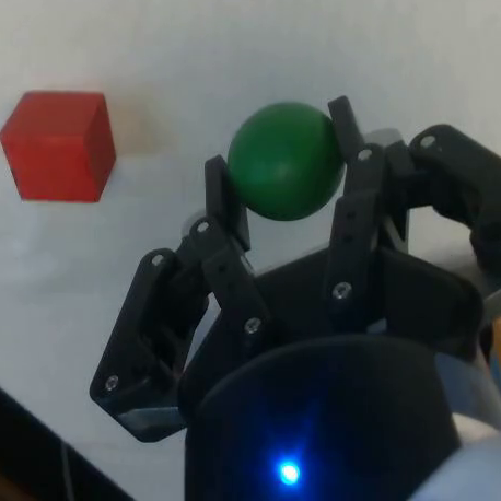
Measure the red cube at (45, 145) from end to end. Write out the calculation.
True span: about 7.1 cm
Edge pixels: (2, 144), (113, 148)
Apparent span = sqrt((113 - 2)^2 + (148 - 144)^2) = 111 px
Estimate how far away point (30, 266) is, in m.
0.525
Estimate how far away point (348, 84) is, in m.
0.379
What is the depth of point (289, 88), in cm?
38.5
